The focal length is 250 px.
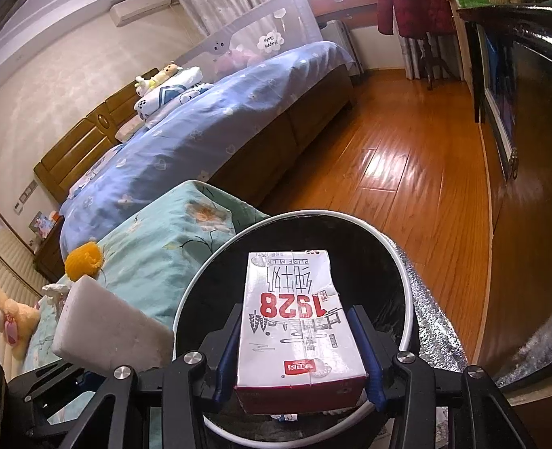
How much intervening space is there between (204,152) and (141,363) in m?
0.72

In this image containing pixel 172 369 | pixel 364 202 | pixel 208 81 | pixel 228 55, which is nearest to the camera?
pixel 172 369

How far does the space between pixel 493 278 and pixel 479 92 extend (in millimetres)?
767

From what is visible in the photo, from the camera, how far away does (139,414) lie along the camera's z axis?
0.05 meters

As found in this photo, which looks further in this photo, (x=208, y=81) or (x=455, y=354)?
(x=208, y=81)

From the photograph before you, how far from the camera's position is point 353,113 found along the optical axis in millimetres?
1447

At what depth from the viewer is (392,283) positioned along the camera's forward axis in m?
0.16

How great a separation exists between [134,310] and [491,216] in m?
0.89

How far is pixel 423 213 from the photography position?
71.7cm

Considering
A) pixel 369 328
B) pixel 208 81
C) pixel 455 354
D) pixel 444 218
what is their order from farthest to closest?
1. pixel 208 81
2. pixel 444 218
3. pixel 455 354
4. pixel 369 328

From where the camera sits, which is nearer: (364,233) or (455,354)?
(364,233)

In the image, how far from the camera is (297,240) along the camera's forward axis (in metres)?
0.24

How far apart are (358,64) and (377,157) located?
1389mm

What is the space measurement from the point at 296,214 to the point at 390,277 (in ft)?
0.34

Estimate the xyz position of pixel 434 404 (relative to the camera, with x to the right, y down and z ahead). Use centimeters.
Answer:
(4.3, 4.9, 4.5)

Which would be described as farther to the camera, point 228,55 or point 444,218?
point 228,55

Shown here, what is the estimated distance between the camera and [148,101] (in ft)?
4.76

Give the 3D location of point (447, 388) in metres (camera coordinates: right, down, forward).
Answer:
(0.054, 0.052, 0.053)

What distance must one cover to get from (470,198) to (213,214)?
2.692ft

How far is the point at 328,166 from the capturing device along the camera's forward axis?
111.3cm

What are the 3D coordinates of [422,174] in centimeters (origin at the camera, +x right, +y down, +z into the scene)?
(56.0, -20.6, 84.0)

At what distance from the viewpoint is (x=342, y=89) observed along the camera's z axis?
136.1 cm

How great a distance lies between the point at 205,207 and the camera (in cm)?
35.4
